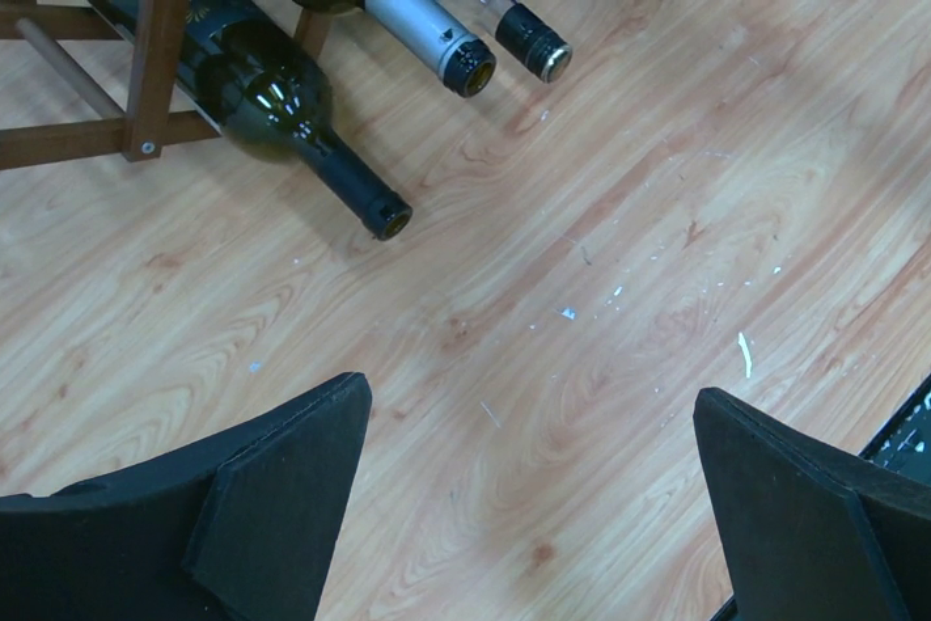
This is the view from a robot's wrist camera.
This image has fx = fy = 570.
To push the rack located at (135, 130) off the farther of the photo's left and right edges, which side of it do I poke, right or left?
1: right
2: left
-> 2
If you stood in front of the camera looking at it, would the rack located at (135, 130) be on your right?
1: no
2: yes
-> 2
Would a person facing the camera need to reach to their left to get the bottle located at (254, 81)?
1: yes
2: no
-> 2
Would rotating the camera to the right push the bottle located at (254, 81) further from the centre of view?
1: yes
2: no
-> 1
